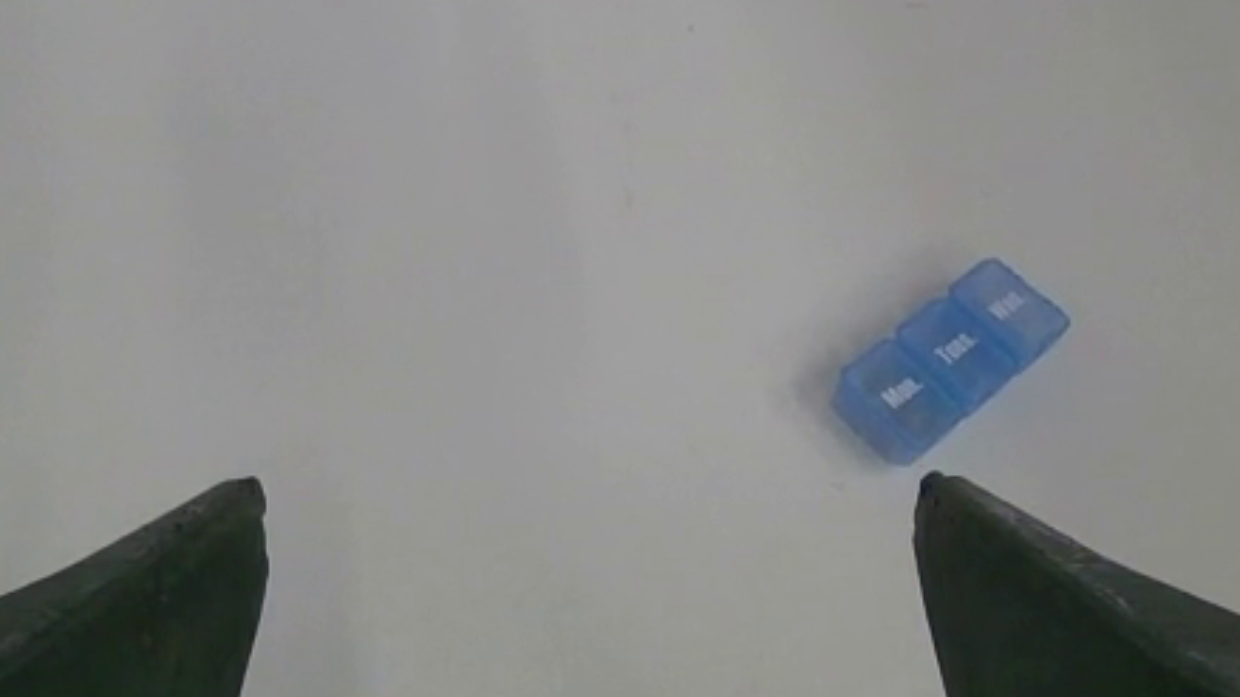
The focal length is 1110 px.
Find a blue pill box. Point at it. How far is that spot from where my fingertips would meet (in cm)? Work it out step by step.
Where the fingertips would meet: pixel (590, 505), depth ≈ 14.9 cm
Blue pill box: pixel (887, 395), depth ≈ 37.6 cm
Forward = object depth - fingertip depth = 37.6 - 14.9 = 22.7 cm
Right of the fingertips ≈ 9.8 cm
Down from the fingertips ≈ -1.1 cm
Total distance = √(forward² + right² + down²) = √(22.7² + 9.8² + (-1.1)²) = 24.7 cm
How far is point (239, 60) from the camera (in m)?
0.474
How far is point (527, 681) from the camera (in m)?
0.345
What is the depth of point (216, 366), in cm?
39.8
